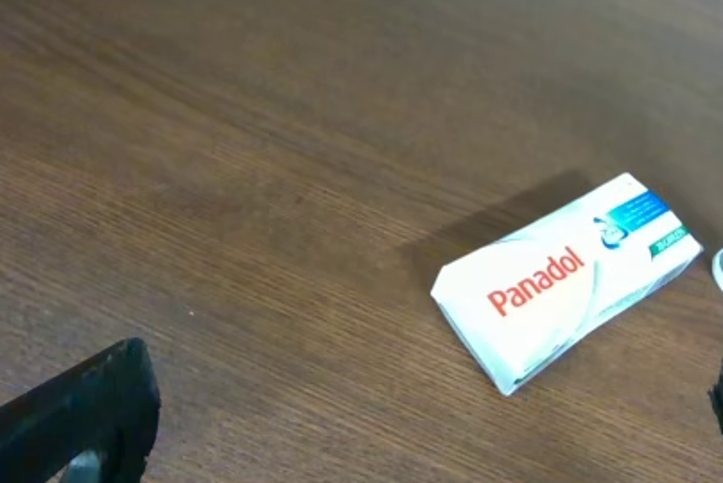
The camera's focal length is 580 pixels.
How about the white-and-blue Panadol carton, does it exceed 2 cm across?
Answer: yes
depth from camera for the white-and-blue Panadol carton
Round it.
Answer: 23 cm from the camera.
